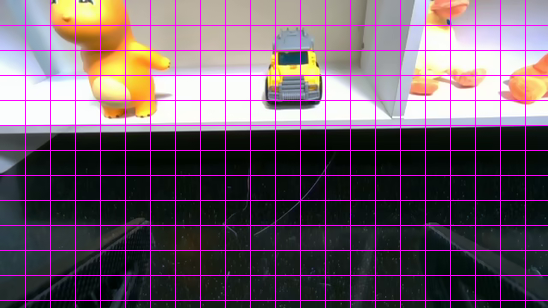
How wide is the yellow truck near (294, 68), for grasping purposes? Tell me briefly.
The yellow truck near (294, 68) measures 5.7 cm across.

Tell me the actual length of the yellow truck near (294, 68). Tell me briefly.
The span of the yellow truck near (294, 68) along its longest direction is 8.5 cm.

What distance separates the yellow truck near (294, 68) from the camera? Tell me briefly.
The depth of the yellow truck near (294, 68) is 30.8 cm.

